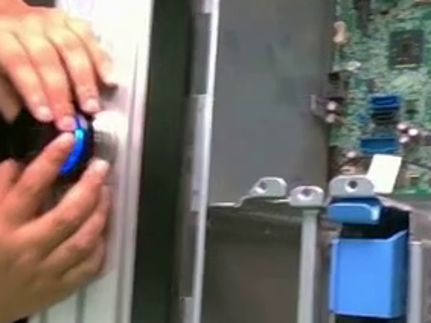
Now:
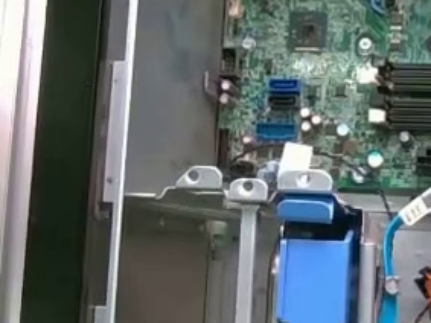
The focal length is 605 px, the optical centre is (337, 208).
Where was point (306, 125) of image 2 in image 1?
[404, 137]
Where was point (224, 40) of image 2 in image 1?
[332, 65]
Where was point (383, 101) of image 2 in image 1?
out of view
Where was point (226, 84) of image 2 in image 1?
[332, 105]
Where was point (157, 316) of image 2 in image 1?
[265, 314]
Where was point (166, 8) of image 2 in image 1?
[267, 43]
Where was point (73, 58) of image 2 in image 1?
[167, 95]
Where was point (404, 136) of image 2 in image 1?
out of view
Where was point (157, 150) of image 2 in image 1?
[261, 167]
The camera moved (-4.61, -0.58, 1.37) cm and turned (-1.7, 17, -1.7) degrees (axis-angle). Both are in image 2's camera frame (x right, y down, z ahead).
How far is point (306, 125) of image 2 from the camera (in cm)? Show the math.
In image 1: (404, 137)
Lens distortion: small
With the camera's turn undone = (404, 137) rotated by (1.7, -17, 1.7) degrees = (225, 117)
Shift in x = 225 - 306 = -81 px
Pixels from centre = 225 - 337 = -112 px
Depth = (focal length × move right - pixels from centre × move ahead) / shift = (605 × (-4.61) - (-112) × 1.37) / (-81) = (-2789.05 - (-153.44)) / (-81) = -2635.61 / (-81) = 32.5 cm
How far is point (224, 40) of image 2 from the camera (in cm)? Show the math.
In image 1: (332, 65)
Lens distortion: small
With the camera's turn undone = (332, 65) rotated by (1.7, -17, 1.7) degrees = (151, 36)
Shift in x = 151 - 224 = -73 px
Pixels from centre = 151 - 337 = -186 px
Depth = (focal length × move right - pixels from centre × move ahead) / shift = (605 × (-4.61) - (-186) × 1.37) / (-73) = (-2789.05 - (-254.82)) / (-73) = -2534.23 / (-73) = 34.7 cm
